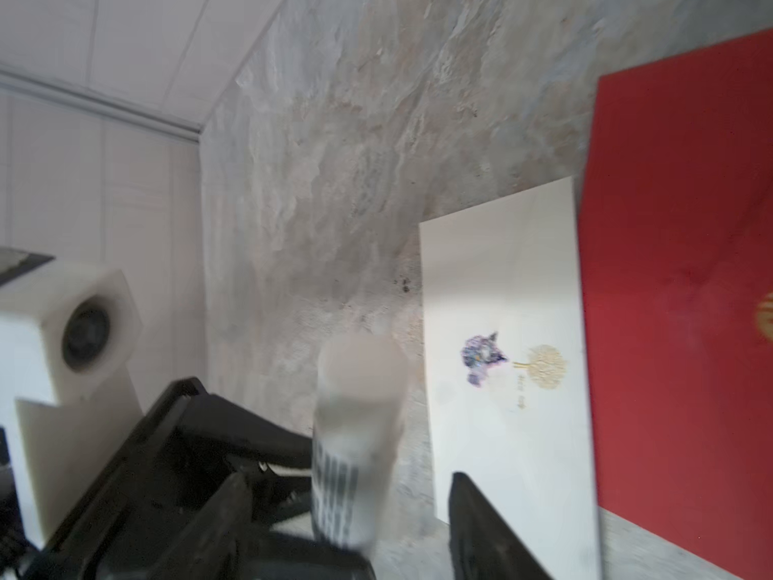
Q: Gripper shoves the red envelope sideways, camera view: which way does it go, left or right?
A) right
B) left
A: A
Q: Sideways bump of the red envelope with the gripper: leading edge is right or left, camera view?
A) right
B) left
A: A
